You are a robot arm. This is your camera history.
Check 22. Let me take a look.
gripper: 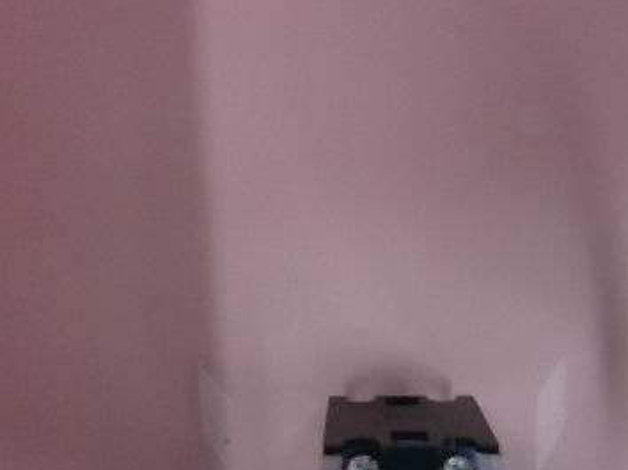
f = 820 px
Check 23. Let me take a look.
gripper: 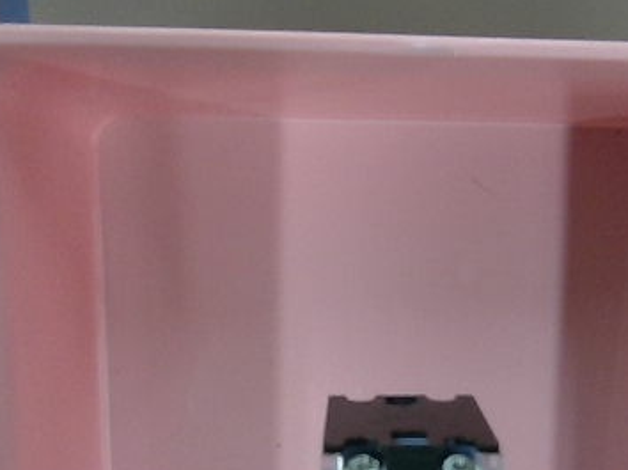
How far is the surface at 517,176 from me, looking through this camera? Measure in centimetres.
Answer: ~28 centimeters
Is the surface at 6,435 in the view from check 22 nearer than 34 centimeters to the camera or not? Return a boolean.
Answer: true
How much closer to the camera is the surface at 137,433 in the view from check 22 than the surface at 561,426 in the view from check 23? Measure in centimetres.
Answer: 12 centimeters
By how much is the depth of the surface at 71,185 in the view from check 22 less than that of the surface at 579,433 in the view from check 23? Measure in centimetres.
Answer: 12 centimeters
